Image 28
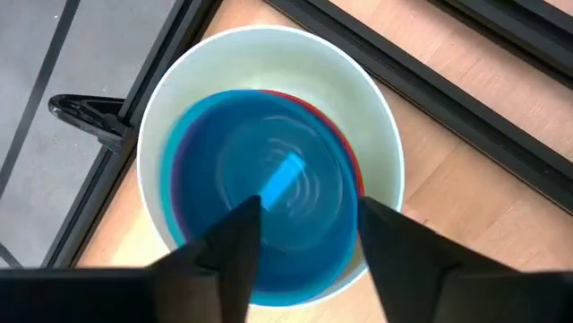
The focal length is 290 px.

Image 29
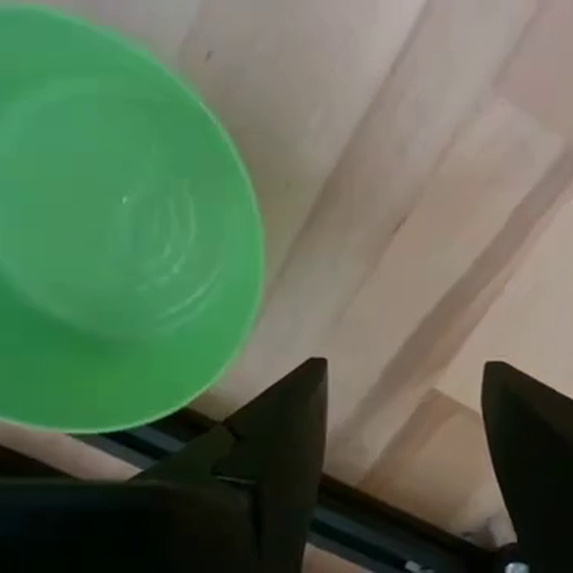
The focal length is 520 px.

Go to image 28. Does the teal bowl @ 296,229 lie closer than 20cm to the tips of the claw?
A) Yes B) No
A
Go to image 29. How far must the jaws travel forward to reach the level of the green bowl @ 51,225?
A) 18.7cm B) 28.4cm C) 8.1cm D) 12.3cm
C
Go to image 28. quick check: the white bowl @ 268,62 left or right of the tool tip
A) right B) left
B
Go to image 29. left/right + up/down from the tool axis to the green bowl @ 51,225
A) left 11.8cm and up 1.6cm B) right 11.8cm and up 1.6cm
A
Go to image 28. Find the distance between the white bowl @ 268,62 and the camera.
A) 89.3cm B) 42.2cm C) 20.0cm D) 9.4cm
C
